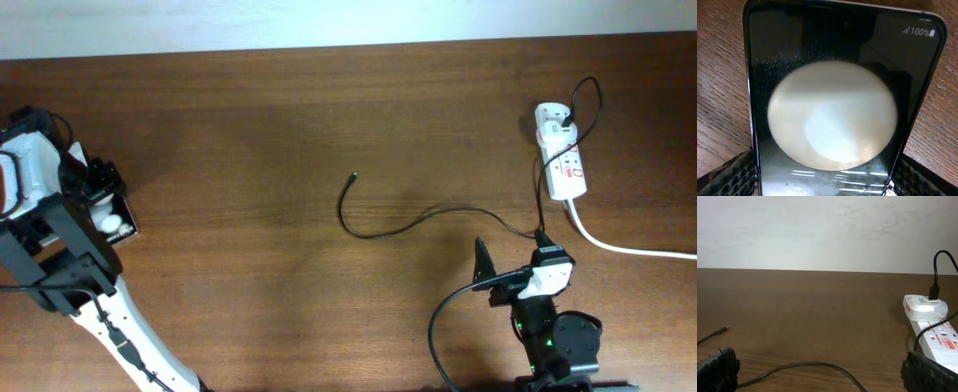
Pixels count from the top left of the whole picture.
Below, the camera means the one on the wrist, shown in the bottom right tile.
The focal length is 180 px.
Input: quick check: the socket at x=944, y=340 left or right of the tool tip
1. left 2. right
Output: 2
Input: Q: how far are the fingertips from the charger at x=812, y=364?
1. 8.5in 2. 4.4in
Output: 1
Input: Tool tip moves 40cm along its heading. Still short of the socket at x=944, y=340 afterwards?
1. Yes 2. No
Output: 2
